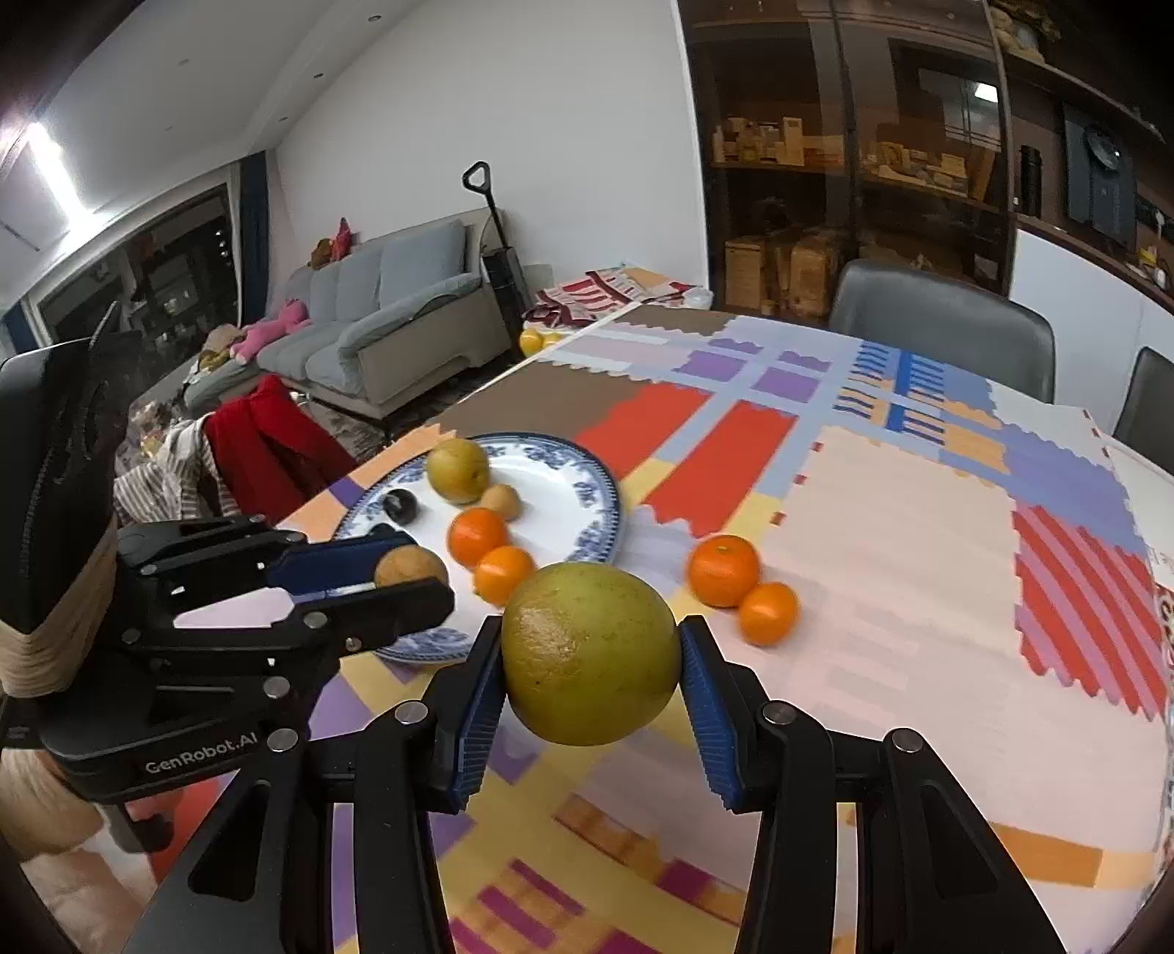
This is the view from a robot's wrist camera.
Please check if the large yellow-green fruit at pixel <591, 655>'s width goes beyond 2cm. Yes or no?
yes
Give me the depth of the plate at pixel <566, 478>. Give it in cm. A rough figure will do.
33cm
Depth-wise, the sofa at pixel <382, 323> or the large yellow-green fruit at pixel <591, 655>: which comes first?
the large yellow-green fruit
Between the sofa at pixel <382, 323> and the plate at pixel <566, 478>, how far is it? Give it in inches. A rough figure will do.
65in
